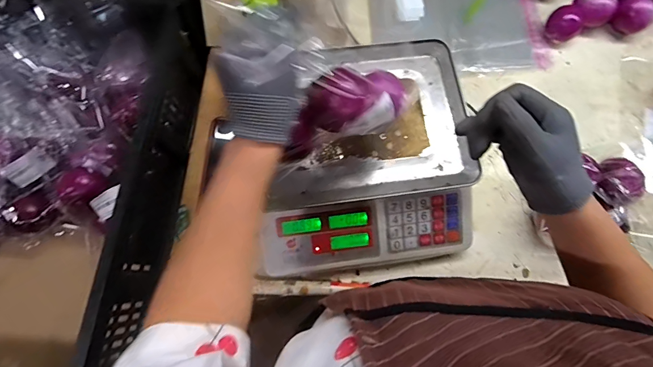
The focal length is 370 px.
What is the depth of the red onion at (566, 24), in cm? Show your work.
Endpoints: (563, 5), (563, 43)
Actual size ≈ 7.1 cm
Apparent size = 43 - 5 = 38 px
Distance from the camera = focal length · actual size / apparent size = 370 · 7.1 / 38 = 69.1 cm
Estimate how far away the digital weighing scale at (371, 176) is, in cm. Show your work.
Endpoints: (369, 45), (369, 267)
Actual size ≈ 33.0 cm
Apparent size = 267 - 45 = 222 px
Distance from the camera = focal length · actual size / apparent size = 370 · 33.0 / 222 = 55.0 cm
